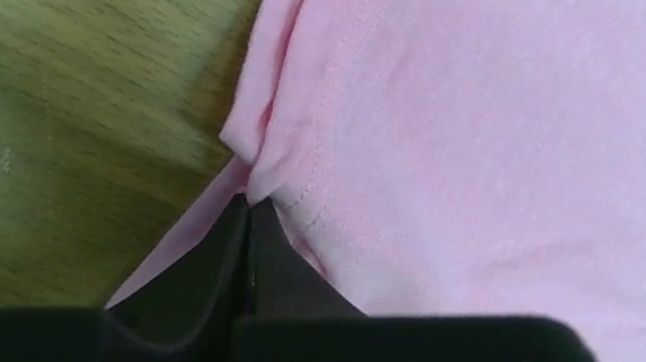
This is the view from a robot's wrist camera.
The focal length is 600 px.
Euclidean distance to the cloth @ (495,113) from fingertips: 7.9 cm
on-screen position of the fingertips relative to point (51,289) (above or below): above
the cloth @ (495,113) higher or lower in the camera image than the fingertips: higher
